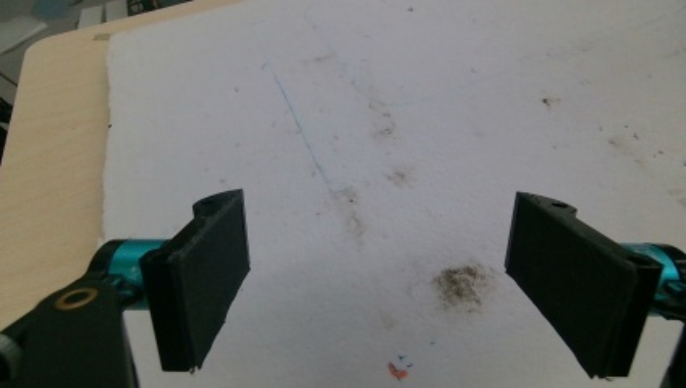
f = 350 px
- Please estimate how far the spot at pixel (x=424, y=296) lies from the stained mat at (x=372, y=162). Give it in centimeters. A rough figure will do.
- The distance is about 9 cm.
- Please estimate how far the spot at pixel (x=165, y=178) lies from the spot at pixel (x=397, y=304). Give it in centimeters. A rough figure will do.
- The distance is about 17 cm.
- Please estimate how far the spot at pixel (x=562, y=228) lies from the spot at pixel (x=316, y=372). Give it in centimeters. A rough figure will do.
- The distance is about 12 cm.
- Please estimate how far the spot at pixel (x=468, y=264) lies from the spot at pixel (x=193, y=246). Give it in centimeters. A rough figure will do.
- The distance is about 15 cm.
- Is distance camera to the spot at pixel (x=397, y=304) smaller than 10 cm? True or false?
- false
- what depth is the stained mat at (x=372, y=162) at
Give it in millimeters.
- It's roughly 227 mm from the lens.
